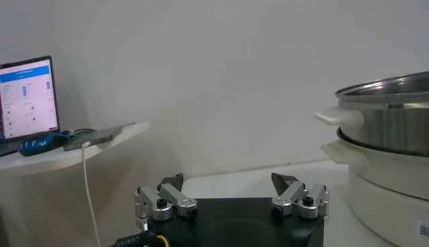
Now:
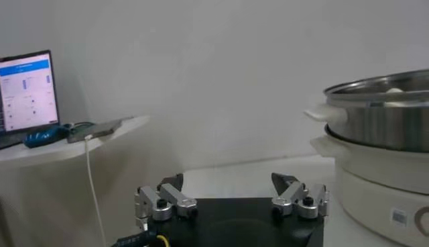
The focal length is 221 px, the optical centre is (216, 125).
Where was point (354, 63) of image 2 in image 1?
[362, 65]
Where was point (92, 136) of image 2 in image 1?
[89, 143]
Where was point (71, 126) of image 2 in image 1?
[70, 133]
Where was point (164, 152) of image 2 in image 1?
[166, 159]
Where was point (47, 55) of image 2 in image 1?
[47, 61]
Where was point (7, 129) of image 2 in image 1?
[6, 136]
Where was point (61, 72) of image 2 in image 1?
[61, 78]
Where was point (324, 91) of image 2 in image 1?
[336, 93]
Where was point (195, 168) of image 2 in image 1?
[196, 176]
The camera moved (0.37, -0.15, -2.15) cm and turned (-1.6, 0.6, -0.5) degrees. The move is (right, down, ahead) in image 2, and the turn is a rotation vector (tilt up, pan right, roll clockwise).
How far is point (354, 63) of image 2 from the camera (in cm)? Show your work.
In image 1: (362, 65)
Lens distortion: small
With the camera's turn undone = (362, 65) rotated by (1.6, -0.6, 0.5) degrees = (360, 60)
Parallax in x = 360 - 354 = 6 px, too small to triangulate
Depth: about 61.8 cm
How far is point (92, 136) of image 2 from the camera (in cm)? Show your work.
In image 1: (89, 143)
Lens distortion: small
With the camera's turn undone = (89, 143) rotated by (1.6, -0.6, 0.5) degrees = (86, 136)
Parallax in x = 86 - 92 = -6 px, too small to triangulate
Depth: about 39.1 cm
